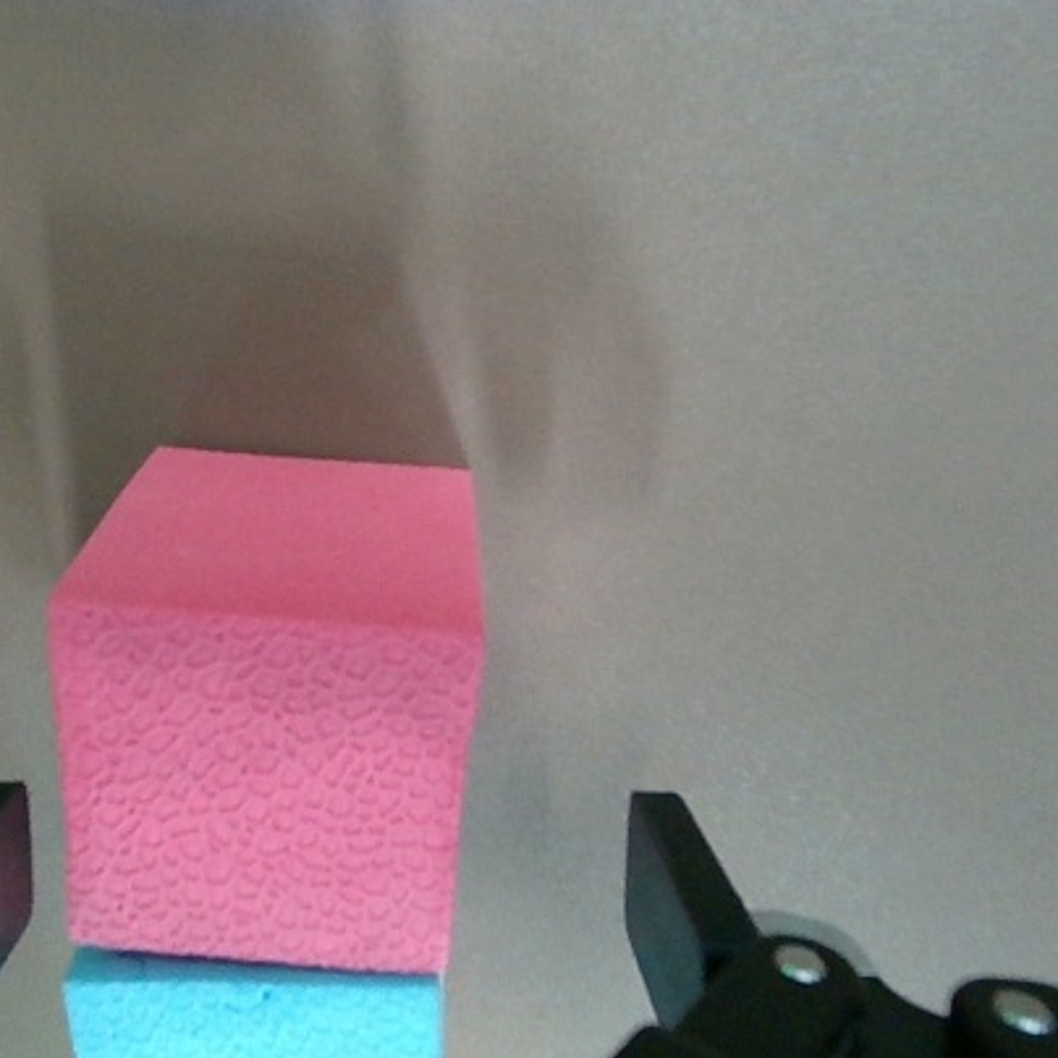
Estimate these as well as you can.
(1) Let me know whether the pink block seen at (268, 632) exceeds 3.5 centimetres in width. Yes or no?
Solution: Yes
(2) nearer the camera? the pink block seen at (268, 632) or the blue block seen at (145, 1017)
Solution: The closer one is the pink block.
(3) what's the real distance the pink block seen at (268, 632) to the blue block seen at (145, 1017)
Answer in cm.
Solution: It's about 6.8 centimetres.
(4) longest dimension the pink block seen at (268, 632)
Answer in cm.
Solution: close to 8.0 centimetres
